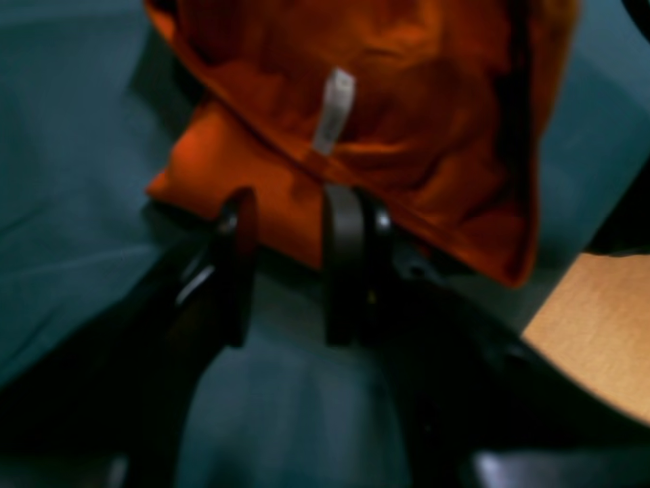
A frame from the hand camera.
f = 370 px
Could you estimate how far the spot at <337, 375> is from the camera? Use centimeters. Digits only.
18
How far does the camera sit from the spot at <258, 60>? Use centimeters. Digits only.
17
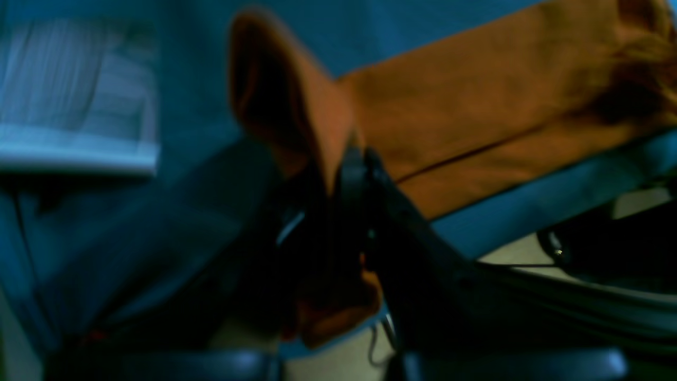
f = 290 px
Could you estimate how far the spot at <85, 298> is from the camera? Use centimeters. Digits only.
19
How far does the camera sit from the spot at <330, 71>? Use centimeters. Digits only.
24
